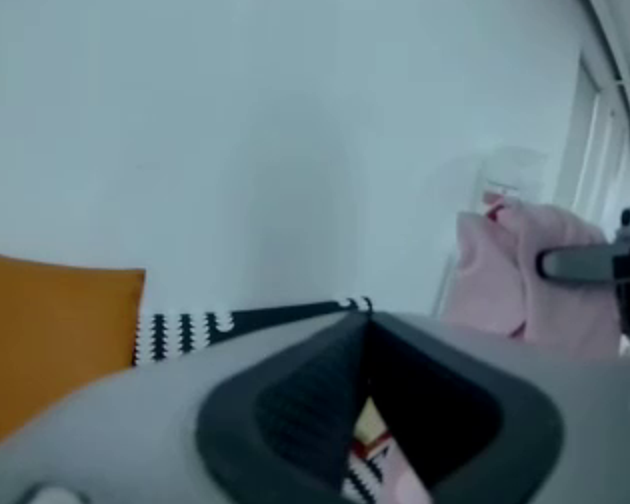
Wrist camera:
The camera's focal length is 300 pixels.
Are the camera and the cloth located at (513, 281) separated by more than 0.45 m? nope
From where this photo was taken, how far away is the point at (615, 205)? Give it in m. about 3.928 m
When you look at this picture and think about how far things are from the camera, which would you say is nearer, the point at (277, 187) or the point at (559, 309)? the point at (559, 309)
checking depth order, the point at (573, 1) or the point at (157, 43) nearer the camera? the point at (157, 43)
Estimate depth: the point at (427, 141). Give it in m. about 1.128 m
